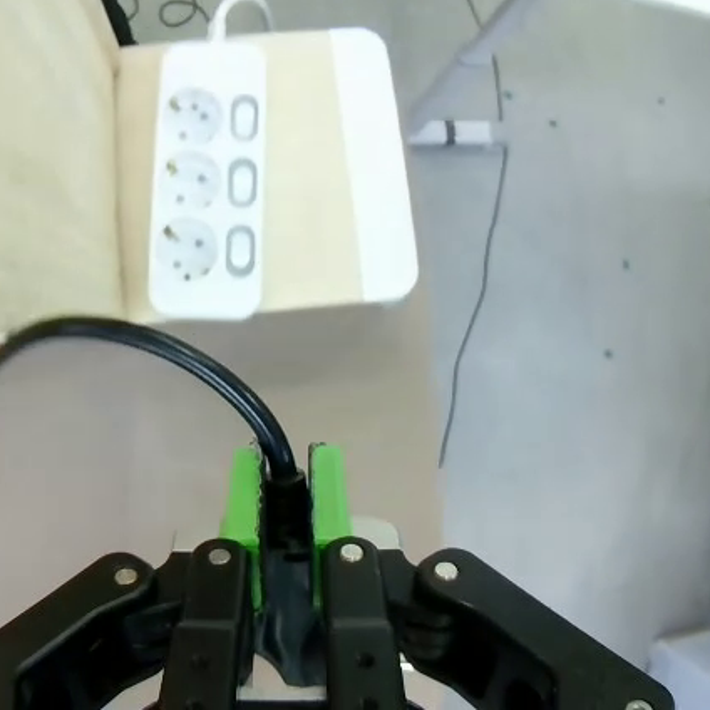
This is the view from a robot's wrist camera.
How far should the jaws open to grab the power strip at <208, 208>, in cm? Return JSON.
Answer: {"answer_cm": 6.8}
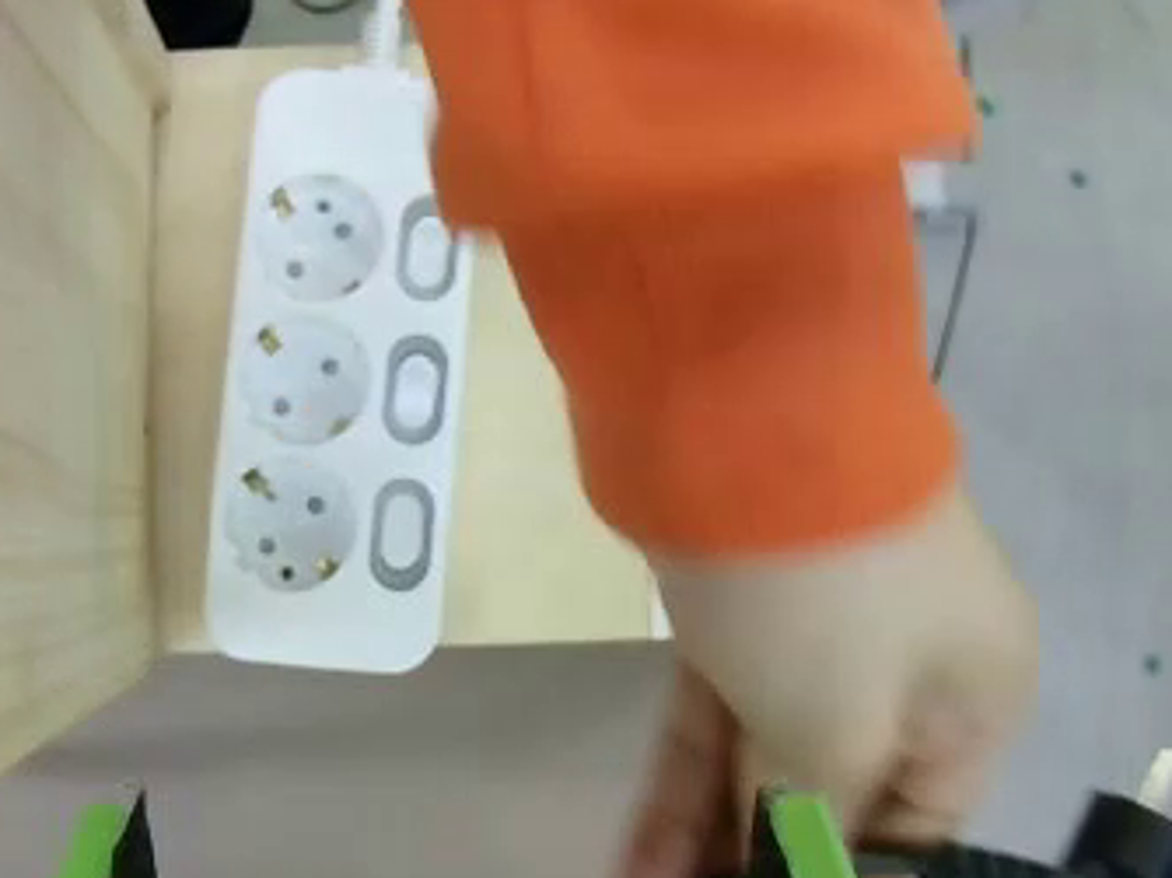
How far should the jaws open to grab the white plastic power strip at <348, 327>, in cm? Return JSON.
Answer: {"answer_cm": 6.8}
